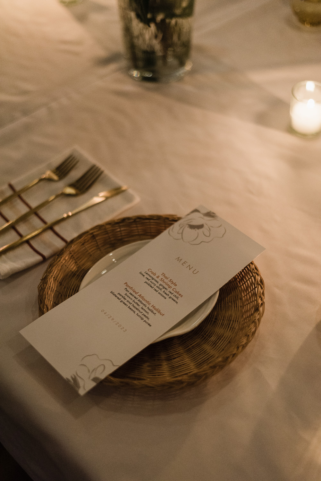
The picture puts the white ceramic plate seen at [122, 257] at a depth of 0.694 meters.
